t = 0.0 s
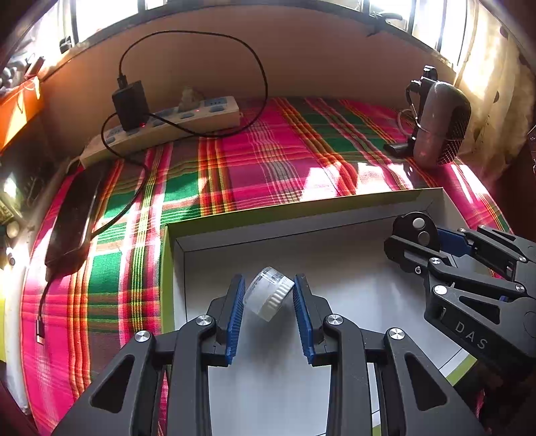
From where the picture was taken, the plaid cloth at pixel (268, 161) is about 0.209 meters away.
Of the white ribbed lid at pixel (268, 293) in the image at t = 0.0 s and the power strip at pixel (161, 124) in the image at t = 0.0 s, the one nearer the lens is the white ribbed lid.
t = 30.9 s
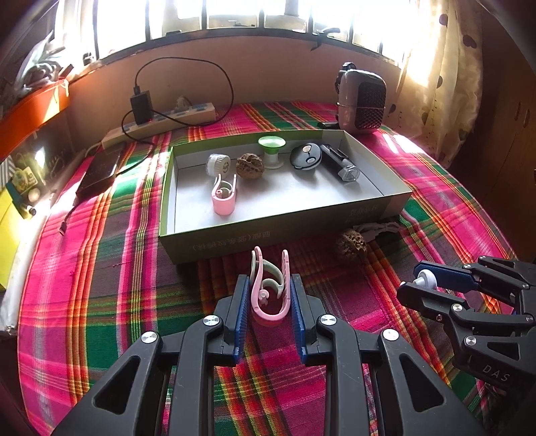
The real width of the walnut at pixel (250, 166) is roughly 0.030 meters.
